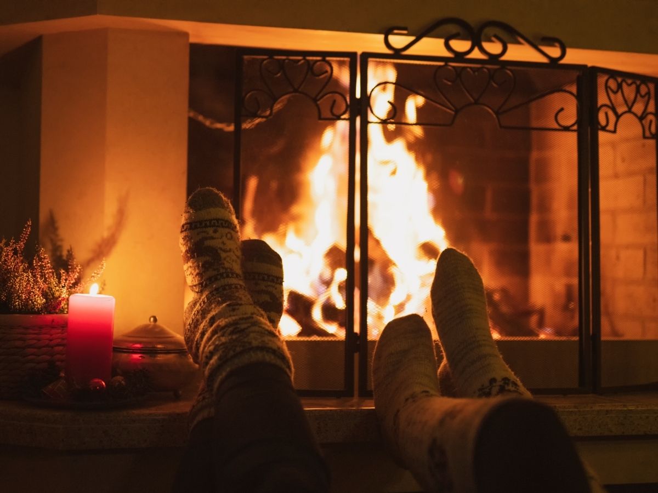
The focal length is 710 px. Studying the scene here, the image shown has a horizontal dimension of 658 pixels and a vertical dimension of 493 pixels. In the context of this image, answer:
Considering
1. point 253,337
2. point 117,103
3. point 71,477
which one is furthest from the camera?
point 117,103

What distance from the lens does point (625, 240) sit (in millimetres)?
1713

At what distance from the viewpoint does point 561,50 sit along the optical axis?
1492 millimetres

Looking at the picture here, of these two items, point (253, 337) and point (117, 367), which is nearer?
point (253, 337)

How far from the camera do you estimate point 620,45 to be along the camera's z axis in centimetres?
155

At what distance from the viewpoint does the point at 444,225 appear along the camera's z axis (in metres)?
1.53

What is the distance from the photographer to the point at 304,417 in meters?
0.74

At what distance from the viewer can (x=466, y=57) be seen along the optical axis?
4.86ft

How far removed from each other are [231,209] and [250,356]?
52 centimetres

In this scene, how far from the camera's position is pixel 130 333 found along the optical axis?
128 centimetres

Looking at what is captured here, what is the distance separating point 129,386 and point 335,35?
0.80 metres

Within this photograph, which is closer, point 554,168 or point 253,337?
point 253,337

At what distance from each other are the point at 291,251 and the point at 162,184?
298 millimetres

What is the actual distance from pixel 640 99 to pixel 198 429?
4.23ft

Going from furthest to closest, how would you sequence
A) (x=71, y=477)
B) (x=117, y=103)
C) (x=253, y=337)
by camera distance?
(x=117, y=103) > (x=71, y=477) > (x=253, y=337)

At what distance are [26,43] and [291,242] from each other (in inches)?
28.1

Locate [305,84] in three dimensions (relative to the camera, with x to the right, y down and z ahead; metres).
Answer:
(-0.05, -0.34, 1.48)

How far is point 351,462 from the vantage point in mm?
1233

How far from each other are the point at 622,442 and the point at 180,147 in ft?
3.39

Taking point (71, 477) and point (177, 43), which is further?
point (177, 43)

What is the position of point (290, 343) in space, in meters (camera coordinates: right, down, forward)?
(-0.08, 0.20, 1.46)

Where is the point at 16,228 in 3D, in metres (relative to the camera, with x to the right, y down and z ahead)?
(-0.75, -0.04, 1.70)

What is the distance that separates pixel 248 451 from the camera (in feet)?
2.26
